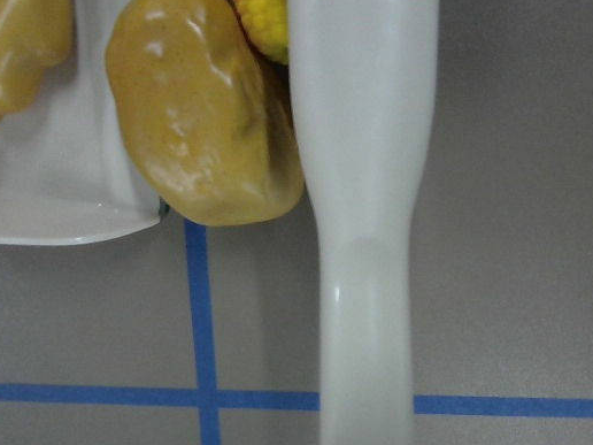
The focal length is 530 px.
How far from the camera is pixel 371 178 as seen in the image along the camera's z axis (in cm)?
11.9

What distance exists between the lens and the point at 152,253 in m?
0.251

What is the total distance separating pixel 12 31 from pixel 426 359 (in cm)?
22.3

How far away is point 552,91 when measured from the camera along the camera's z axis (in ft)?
0.703

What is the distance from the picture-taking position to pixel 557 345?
237 mm

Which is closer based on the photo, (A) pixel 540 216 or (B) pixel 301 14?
(B) pixel 301 14

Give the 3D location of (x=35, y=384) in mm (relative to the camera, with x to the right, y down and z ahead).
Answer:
(-133, 83, 274)

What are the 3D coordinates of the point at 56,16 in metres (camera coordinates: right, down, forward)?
(-0.096, -0.082, 0.218)

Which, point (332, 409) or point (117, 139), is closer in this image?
point (332, 409)

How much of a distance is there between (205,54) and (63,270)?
14.1 centimetres

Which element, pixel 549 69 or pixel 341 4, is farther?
pixel 549 69

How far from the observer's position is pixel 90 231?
22.4 cm

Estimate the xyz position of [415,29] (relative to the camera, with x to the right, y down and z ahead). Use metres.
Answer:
(0.027, -0.043, 0.119)

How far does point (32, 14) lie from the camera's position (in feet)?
0.696

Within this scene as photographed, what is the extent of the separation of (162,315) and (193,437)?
6.7 cm

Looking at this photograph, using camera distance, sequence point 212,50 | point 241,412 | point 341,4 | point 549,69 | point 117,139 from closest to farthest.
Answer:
point 341,4 < point 212,50 < point 549,69 < point 117,139 < point 241,412

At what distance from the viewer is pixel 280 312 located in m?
0.250

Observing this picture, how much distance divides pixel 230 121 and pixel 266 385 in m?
0.140

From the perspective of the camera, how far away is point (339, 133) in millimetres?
120

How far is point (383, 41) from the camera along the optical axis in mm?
117

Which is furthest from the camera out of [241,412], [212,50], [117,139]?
[241,412]

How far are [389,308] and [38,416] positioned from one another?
23.6 centimetres

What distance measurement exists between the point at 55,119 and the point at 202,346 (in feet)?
0.407
